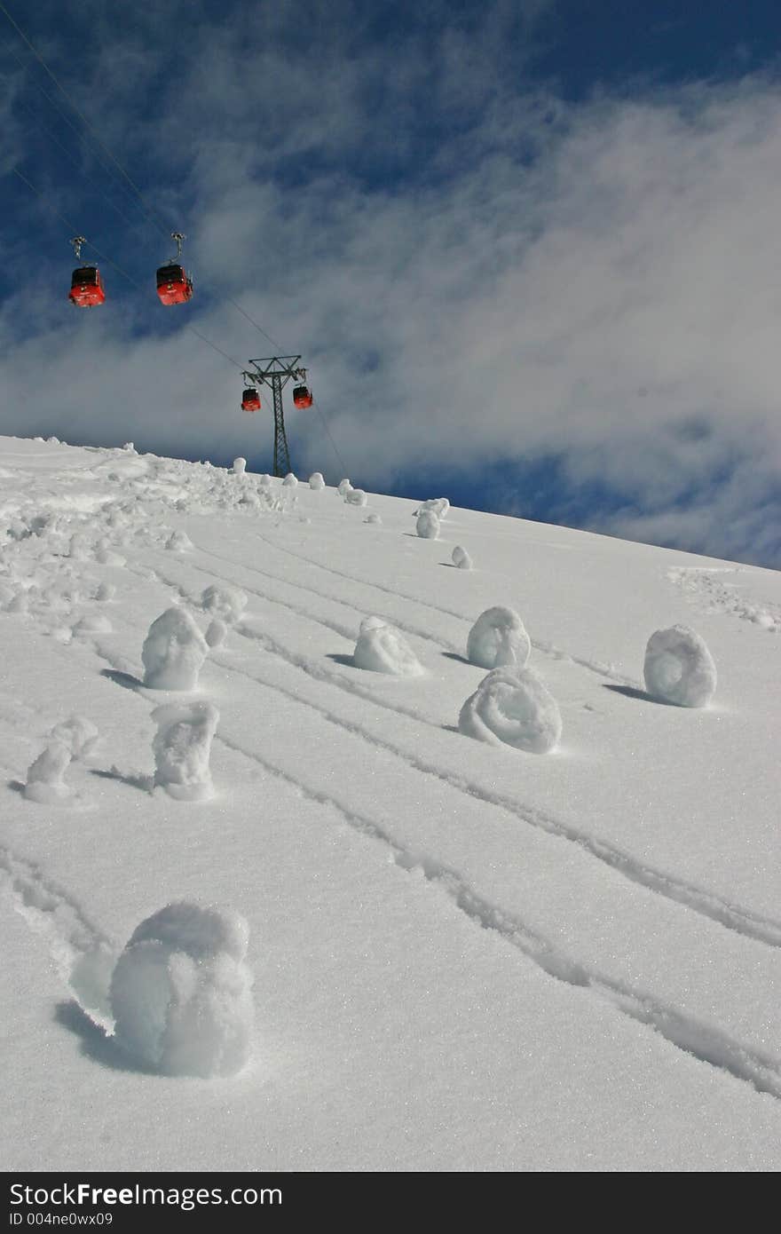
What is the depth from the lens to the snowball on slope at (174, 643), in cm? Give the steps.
Opposite edges: (174, 605), (174, 692)
Physical size across the line of sight ≈ 37.2 cm
Apparent size = 692 − 605 = 87 px
Focal length ≈ 840 px
Depth = focal length × physical size ÷ apparent size = 840 × 37.2 ÷ 87 = 359.2 cm
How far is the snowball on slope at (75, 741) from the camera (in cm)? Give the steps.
Opposite edges: (60, 722), (91, 754)
Physical size across the line of sight ≈ 14.9 cm
Apparent size = √((91 − 60)² + (754 − 722)²) = 45 px
Depth = focal length × physical size ÷ apparent size = 840 × 14.9 ÷ 45 = 278.1 cm
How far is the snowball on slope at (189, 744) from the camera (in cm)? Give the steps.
Opposite edges: (199, 699), (196, 802)
Physical size across the line of sight ≈ 32.2 cm
Apparent size = √((199 − 196)² + (802 − 699)²) = 103 px
Depth = focal length × physical size ÷ apparent size = 840 × 32.2 ÷ 103 = 262.6 cm
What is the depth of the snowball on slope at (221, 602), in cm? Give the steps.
Opposite edges: (201, 594), (244, 612)
Physical size across the line of sight ≈ 27.9 cm
Apparent size = √((244 − 201)² + (612 − 594)²) = 47 px
Depth = focal length × physical size ÷ apparent size = 840 × 27.9 ÷ 47 = 498.6 cm
